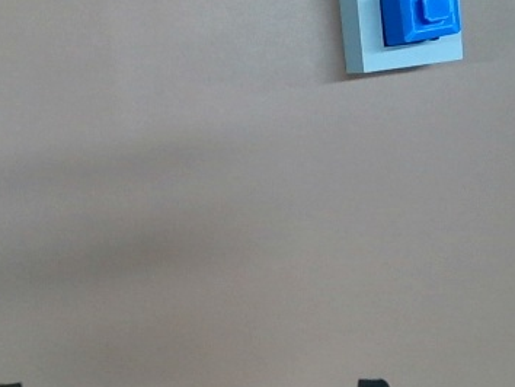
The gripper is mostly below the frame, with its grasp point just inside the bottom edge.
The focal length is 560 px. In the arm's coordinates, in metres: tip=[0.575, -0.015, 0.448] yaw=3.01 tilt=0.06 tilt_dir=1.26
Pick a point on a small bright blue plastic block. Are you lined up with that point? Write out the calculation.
Small bright blue plastic block: pixel (424, 24)
Spot straight below the gripper: (229, 156)
Offset right in the picture ≈ 0.169 m
Offset up in the picture ≈ 0.123 m
Picture right, in the arm's axes = (cos(yaw), sin(yaw)) = (cos(3.01), sin(3.01)) = (-0.991, 0.131)
Picture up, in the arm's axes = (-sin(yaw), cos(yaw)) = (-0.131, -0.991)
Move = offset right × picture right + offset up × picture up = 0.169 × (-0.991, 0.131) + 0.123 × (-0.131, -0.991) = (-0.184, -0.100) m
Target = tip + move = (0.575, -0.015) + (-0.184, -0.100) = (0.391, -0.115) m
Distance to move = √((-0.184)² + (-0.100)²) = 0.209 m
Lined up (within 0.02 m)? 0.209 ≥ 0.02, so no
